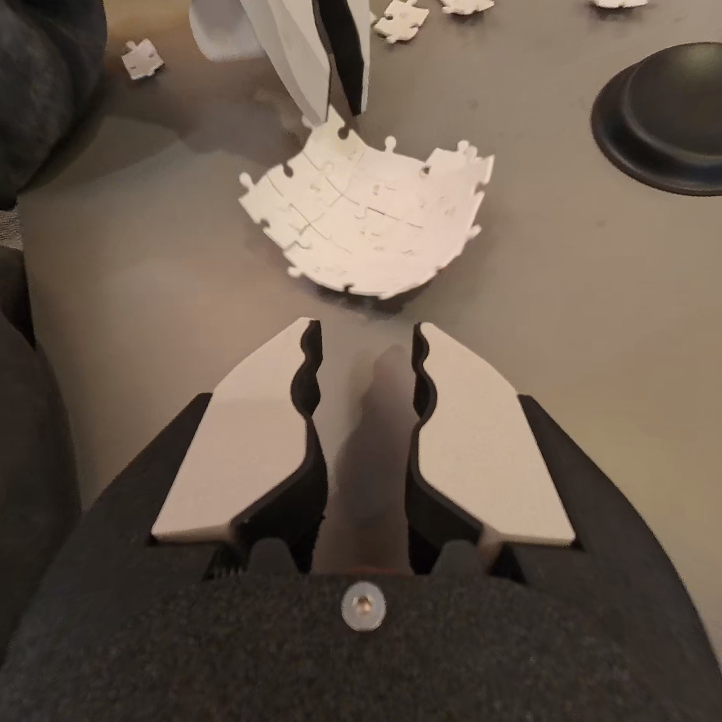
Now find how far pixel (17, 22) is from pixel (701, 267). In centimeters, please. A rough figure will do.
It comes to 36 cm.
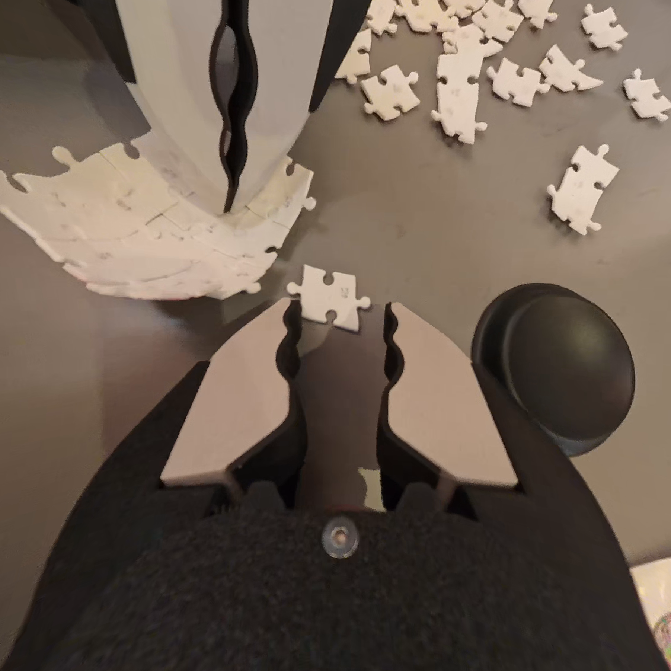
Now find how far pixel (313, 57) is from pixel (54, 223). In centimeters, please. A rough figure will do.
It comes to 10 cm.
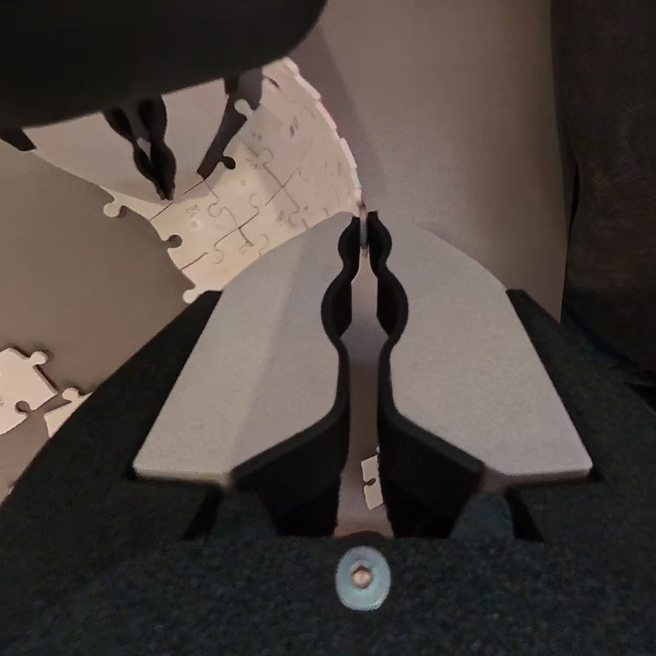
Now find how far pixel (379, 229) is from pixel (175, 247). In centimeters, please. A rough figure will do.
It comes to 12 cm.
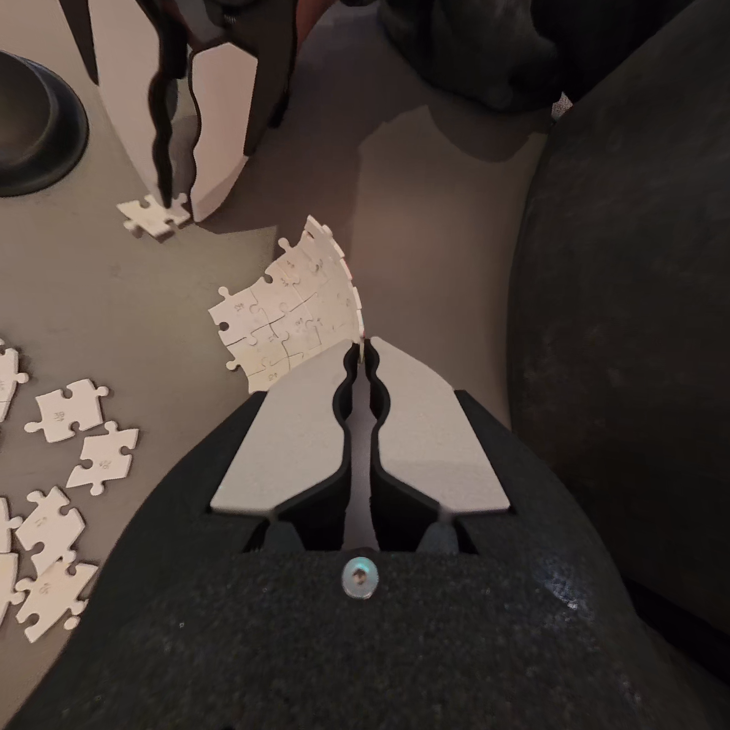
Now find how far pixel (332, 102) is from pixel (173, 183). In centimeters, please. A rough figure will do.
It comes to 13 cm.
